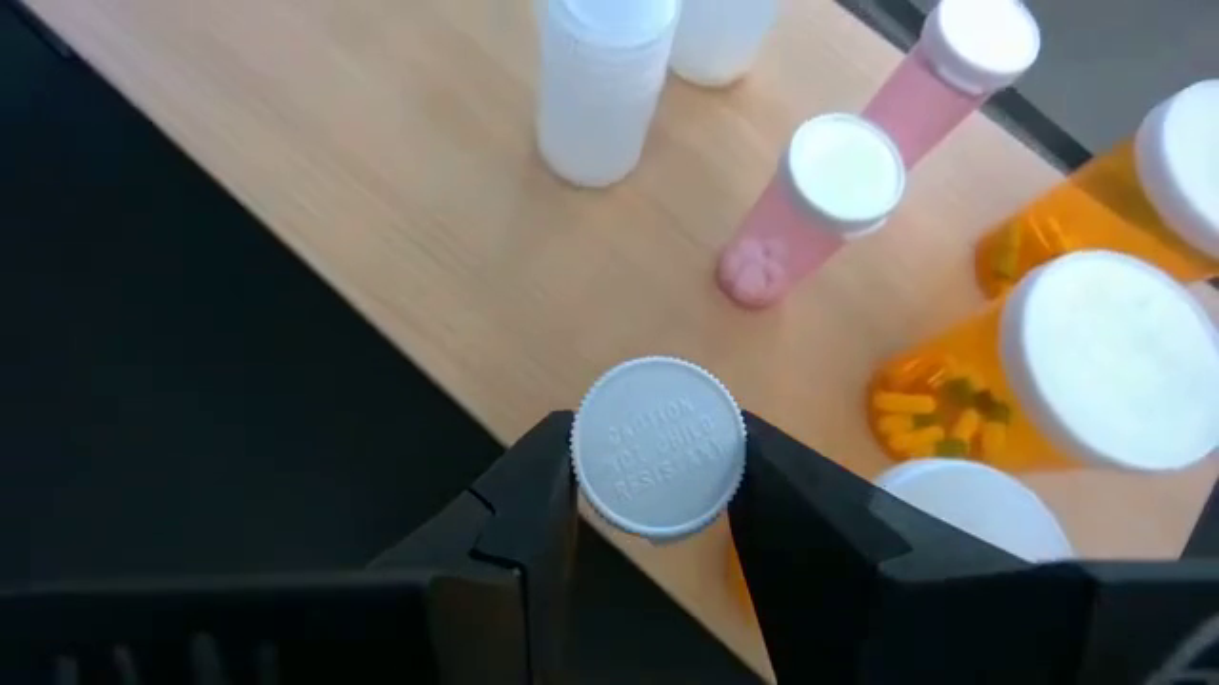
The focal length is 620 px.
Operator: A graduated filter darkens the photo progressively toward its bottom edge. Which of the cap at <658, 430> or the orange bottle at <1136, 202> gets darkened more?
Robot: The cap.
Operator: If you edit the photo so the cap at <658, 430> and the orange bottle at <1136, 202> trade places, would the cap at <658, 430> then be on the left or right of the orange bottle at <1136, 202>?
Robot: Right.
Operator: With view-space z negative in front of the camera, would the orange bottle at <1136, 202> or the cap at <658, 430> have a z of greater magnitude? Answer the orange bottle at <1136, 202> or the cap at <658, 430>.
Robot: The orange bottle.
Operator: Starting at the camera, which would the arm touch after the longer straight move, the cap at <658, 430> or the orange bottle at <1136, 202>?
Robot: The orange bottle.
Operator: If the cap at <658, 430> tows the orange bottle at <1136, 202> behind it, which way is the pair heading in the image, right or left?
Robot: Left.
